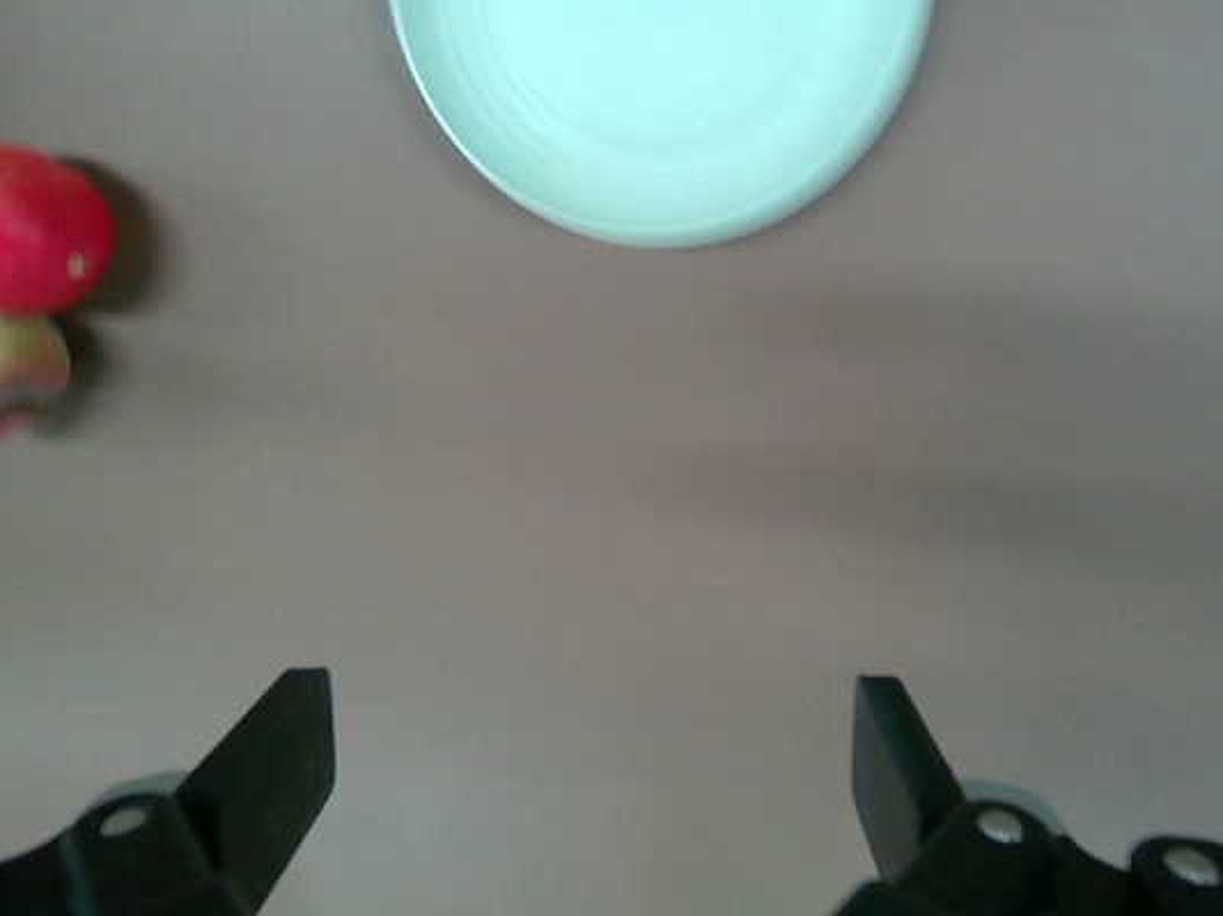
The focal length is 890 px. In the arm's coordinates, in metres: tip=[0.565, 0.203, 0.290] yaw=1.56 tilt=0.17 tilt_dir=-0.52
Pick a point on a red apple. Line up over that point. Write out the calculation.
Red apple: pixel (14, 221)
Where the gripper would land: (680, 337)
Error right in the image ≈ -0.290 m
Error up in the image ≈ 0.065 m
Image right, in the arm's axes = (cos(yaw), sin(yaw)) = (cos(1.56), sin(1.56)) = (0.011, 1.000)
Image up, in the arm's axes = (-sin(yaw), cos(yaw)) = (-1.000, 0.011)
Move = error right * image right + error up * image up = -0.290 * (0.011, 1.000) + 0.065 * (-1.000, 0.011) = (-0.068, -0.289) m
Goal = tip + move = (0.565, 0.203) + (-0.068, -0.289) = (0.497, -0.086) m
Distance to move = sqrt((-0.068)^2 + (-0.289)^2) = 0.297 m
Lined up to begin with (within 0.02 m)? 0.297 >= 0.02, so no
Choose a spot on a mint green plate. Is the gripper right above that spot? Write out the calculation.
Mint green plate: pixel (661, 14)
Where the gripper would land: (680, 337)
Error right in the image ≈ -0.007 m
Error up in the image ≈ 0.148 m
Image right, in the arm's axes = (cos(yaw), sin(yaw)) = (cos(1.56), sin(1.56)) = (0.011, 1.000)
Image up, in the arm's axes = (-sin(yaw), cos(yaw)) = (-1.000, 0.011)
Move = error right * image right + error up * image up = -0.007 * (0.011, 1.000) + 0.148 * (-1.000, 0.011) = (-0.148, -0.005) m
Goal = tip + move = (0.565, 0.203) + (-0.148, -0.005) = (0.417, 0.198) m
Distance to move = sqrt((-0.148)^2 + (-0.005)^2) = 0.148 m
Lined up (within 0.02 m)? 0.148 >= 0.02, so no
